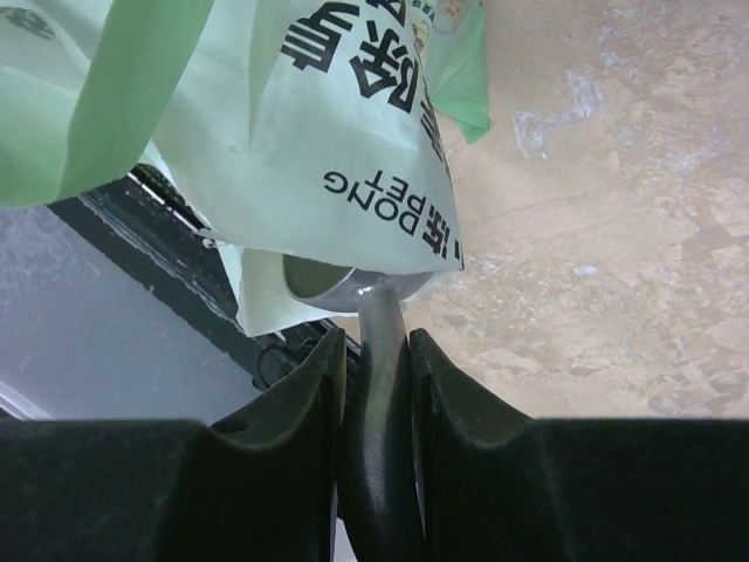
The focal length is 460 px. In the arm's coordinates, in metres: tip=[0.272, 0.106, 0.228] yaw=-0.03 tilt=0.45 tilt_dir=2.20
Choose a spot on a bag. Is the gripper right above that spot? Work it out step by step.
Bag: at (294, 141)
Spot straight below the gripper: (467, 159)
Gap right in the image ≈ -0.024 m
Gap up in the image ≈ 0.060 m
Image right, in the arm's axes = (cos(yaw), sin(yaw)) = (cos(-0.03), sin(-0.03)) = (1.000, -0.030)
Image up, in the arm's axes = (-sin(yaw), cos(yaw)) = (0.030, 1.000)
Move = gap right × image right + gap up × image up = -0.024 × (1.000, -0.030) + 0.060 × (0.030, 1.000) = (-0.022, 0.061) m
New position = tip + move = (0.272, 0.106) + (-0.022, 0.061) = (0.250, 0.167) m
Distance to move = √((-0.022)² + 0.061²) = 0.065 m
Lined up (within 0.02 m)? 0.065 ≥ 0.02, so no
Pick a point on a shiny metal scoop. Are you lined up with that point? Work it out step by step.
Shiny metal scoop: at (377, 307)
Spot straight below the gripper: (467, 159)
Gap right in the image ≈ 0.000 m
Gap up in the image ≈ 0.011 m (as if seen from straight overhead; perspective puts the point's pixel below the landing spot)
Image right, in the arm's axes = (cos(yaw), sin(yaw)) = (cos(-0.03), sin(-0.03)) = (1.000, -0.030)
Image up, in the arm's axes = (-sin(yaw), cos(yaw)) = (0.030, 1.000)
Move = gap right × image right + gap up × image up = 0.000 × (1.000, -0.030) + 0.011 × (0.030, 1.000) = (0.000, 0.011) m
New position = tip + move = (0.272, 0.106) + (0.000, 0.011) = (0.272, 0.117) m
Distance to move = √(0.000² + 0.011²) = 0.011 m
Lined up (within 0.02 m)? 0.011 < 0.02, so yes
